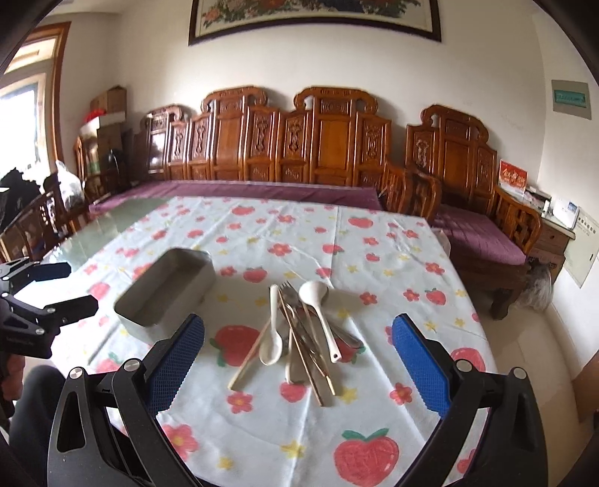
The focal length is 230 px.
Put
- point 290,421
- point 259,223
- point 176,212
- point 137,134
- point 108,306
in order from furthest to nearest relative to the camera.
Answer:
point 137,134
point 176,212
point 259,223
point 108,306
point 290,421

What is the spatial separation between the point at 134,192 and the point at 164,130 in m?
0.57

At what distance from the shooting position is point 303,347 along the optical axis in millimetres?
320

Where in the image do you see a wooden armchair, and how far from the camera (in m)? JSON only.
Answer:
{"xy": [479, 209], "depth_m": 1.168}

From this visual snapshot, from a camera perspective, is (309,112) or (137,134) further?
(137,134)

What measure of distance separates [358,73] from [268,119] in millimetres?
665

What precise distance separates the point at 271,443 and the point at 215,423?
7.3 centimetres

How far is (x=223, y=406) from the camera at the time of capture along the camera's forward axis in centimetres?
23.9

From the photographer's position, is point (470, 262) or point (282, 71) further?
point (282, 71)

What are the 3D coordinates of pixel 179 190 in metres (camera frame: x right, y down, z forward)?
(-0.778, -0.412, 1.336)

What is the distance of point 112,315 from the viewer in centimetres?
33.8

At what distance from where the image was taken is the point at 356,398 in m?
0.25

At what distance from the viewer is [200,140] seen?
4.714ft

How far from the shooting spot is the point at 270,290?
0.43 meters

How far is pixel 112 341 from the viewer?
0.29 metres

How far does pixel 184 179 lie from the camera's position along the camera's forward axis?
1.55 meters

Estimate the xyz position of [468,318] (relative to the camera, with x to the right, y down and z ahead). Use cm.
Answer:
(34.0, 13.1, 35.6)

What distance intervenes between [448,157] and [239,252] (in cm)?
137.9
